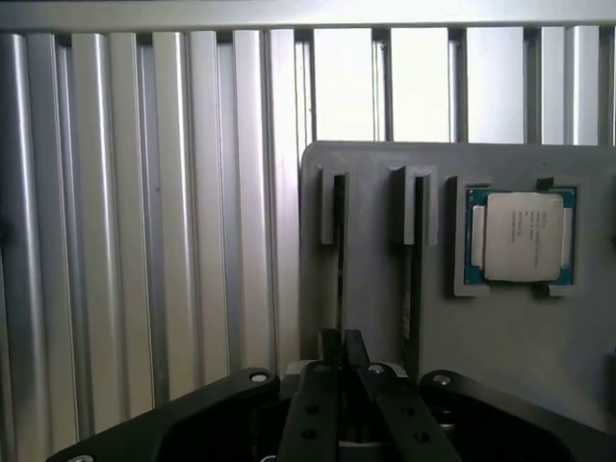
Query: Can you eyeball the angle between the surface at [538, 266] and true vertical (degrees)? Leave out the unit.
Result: 86
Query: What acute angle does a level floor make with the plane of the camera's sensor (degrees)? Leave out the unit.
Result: 2
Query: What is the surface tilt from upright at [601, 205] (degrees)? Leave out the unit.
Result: 90
